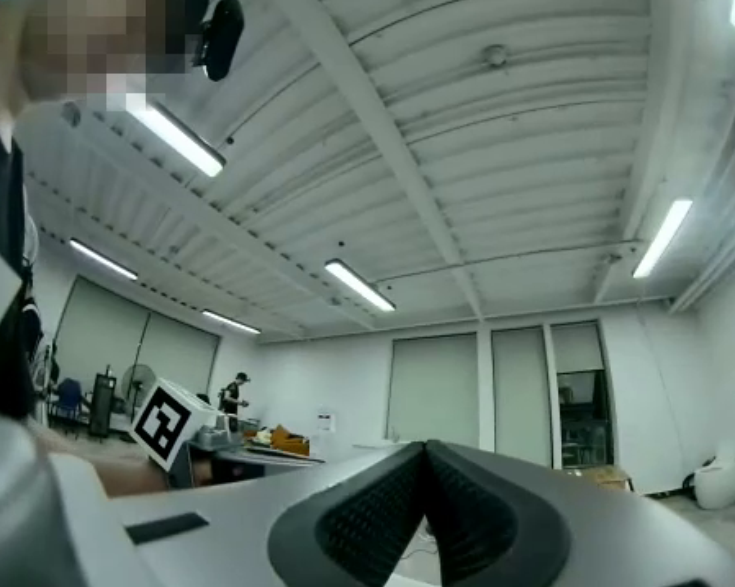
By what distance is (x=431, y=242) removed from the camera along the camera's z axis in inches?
96.23

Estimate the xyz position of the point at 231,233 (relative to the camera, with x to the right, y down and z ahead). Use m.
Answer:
(-1.401, -0.631, 2.496)

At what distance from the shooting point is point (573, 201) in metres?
1.55

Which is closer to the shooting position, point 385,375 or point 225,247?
point 225,247

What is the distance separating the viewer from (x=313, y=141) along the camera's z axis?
65.26 inches

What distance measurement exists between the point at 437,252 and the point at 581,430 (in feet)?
10.15

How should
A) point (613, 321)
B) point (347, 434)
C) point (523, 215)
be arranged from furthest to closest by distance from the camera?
point (347, 434), point (613, 321), point (523, 215)

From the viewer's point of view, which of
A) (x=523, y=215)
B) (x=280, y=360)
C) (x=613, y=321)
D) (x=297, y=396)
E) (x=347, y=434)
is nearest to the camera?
(x=523, y=215)

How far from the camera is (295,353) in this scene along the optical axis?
18.300 ft

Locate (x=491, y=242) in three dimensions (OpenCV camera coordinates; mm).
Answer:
(1211, -539, 2244)

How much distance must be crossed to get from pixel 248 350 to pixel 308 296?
324.7 centimetres

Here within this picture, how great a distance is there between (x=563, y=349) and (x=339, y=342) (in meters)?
4.04

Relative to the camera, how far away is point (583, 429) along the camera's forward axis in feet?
7.09

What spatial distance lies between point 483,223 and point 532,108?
1070 millimetres

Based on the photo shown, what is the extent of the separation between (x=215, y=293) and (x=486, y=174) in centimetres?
433.8

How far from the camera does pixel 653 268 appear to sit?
1.73 m

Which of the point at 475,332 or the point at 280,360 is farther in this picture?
the point at 280,360

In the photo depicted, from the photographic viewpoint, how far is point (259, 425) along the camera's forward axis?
524.0 centimetres

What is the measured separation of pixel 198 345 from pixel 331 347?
122.90 inches

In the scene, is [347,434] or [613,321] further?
[347,434]

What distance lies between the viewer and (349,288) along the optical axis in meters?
3.56

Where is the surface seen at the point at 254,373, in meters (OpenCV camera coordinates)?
(-2.947, 1.952, 6.072)

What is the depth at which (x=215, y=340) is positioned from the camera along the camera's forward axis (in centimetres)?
557.9
